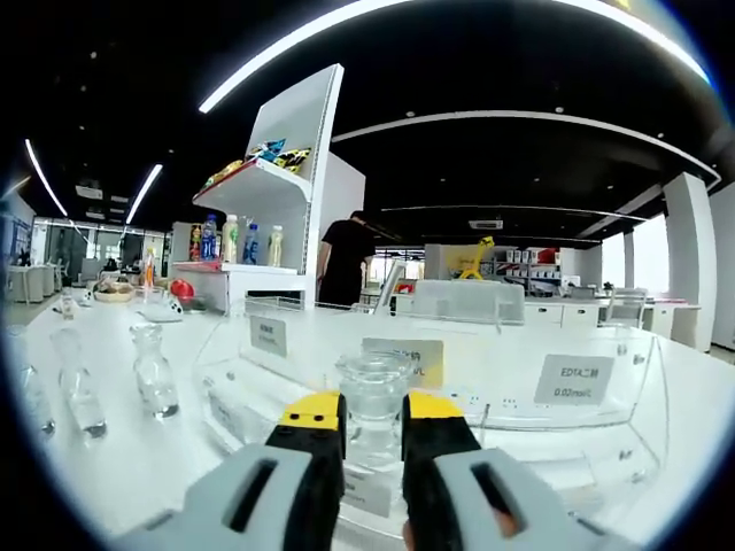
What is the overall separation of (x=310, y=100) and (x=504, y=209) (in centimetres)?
468.2

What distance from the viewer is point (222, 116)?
2087mm

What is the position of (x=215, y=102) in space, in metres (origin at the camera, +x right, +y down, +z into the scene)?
(-1.611, -1.727, 1.529)

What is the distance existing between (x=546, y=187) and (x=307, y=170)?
414.5 centimetres

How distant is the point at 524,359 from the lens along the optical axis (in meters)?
0.114

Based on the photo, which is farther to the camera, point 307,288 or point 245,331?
point 307,288

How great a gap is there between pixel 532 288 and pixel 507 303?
6.796 meters

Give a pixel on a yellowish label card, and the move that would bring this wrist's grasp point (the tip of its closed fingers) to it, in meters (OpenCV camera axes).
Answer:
(404, 361), offset (0.003, -0.012, -0.010)

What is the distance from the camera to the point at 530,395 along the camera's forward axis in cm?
10.2

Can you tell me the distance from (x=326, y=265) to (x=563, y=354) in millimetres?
2335

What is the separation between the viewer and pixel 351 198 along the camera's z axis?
11.362 feet

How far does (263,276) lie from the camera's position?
30.02 inches

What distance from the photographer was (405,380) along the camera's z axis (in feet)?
0.355

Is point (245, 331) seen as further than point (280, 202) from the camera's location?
No

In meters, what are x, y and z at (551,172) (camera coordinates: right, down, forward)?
(2.715, -1.615, 2.809)

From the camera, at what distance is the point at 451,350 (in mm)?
132

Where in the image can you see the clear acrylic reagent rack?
(540,442)

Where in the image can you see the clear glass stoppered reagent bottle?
(374, 397)

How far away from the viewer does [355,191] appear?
3.528 metres

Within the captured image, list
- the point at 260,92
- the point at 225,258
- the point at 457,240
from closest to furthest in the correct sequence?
1. the point at 225,258
2. the point at 260,92
3. the point at 457,240
